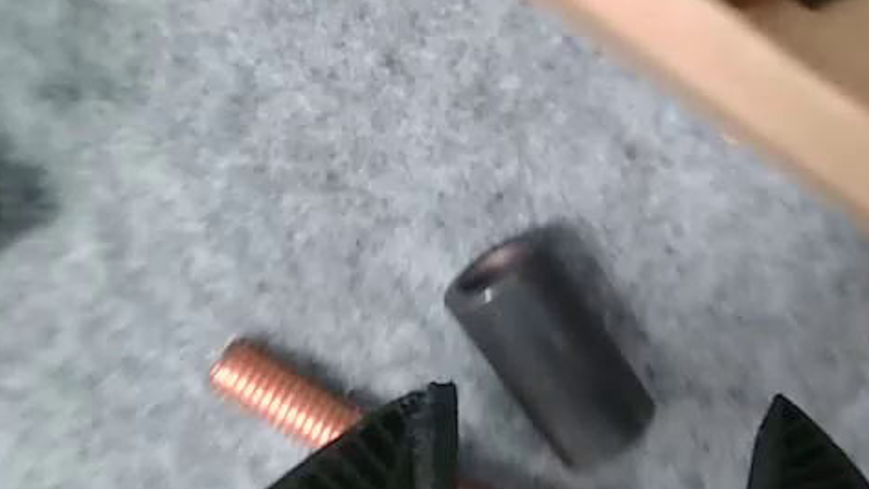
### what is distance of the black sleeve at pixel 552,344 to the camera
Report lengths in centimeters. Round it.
Approximately 12 centimeters.

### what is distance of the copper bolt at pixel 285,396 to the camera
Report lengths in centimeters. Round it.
Approximately 13 centimeters.

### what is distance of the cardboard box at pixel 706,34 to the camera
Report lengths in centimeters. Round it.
Approximately 6 centimeters.

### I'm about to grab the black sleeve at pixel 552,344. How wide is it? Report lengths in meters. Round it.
Approximately 0.02 meters.

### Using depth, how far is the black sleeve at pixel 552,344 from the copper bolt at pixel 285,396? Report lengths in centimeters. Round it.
Approximately 4 centimeters.

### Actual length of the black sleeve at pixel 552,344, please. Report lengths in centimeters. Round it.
Approximately 4 centimeters.

